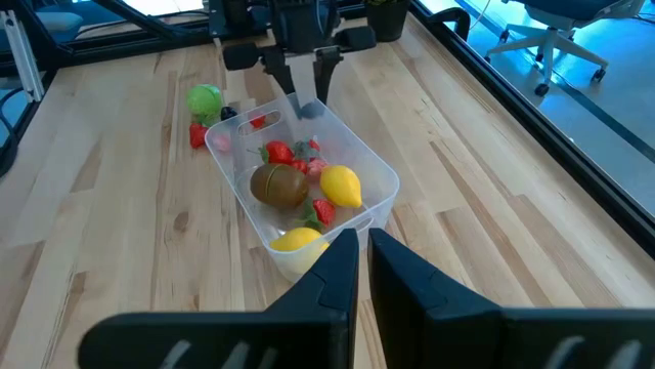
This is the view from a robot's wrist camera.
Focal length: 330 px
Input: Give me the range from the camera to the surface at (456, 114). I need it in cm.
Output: 49.8 centimeters
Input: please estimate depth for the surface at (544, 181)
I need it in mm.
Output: 409 millimeters
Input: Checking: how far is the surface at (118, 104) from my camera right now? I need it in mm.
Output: 553 millimeters
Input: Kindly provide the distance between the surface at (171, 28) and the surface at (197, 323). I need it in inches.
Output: 30.0 inches
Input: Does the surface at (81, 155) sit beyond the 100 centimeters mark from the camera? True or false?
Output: false
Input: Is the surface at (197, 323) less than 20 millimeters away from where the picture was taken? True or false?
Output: false
